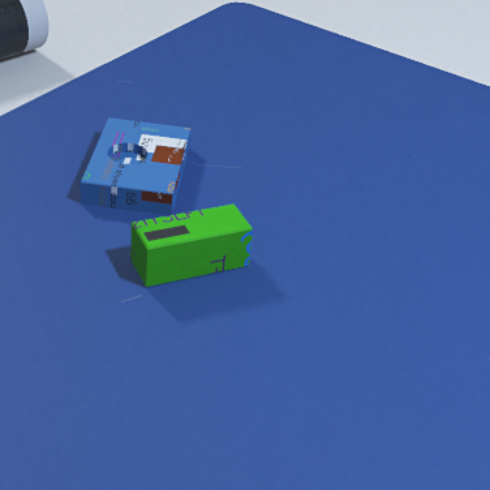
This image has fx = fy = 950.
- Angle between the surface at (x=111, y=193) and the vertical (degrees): 1
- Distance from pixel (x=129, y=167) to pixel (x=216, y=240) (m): 0.080
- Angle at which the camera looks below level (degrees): 36
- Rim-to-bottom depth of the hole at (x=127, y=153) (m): 0.006
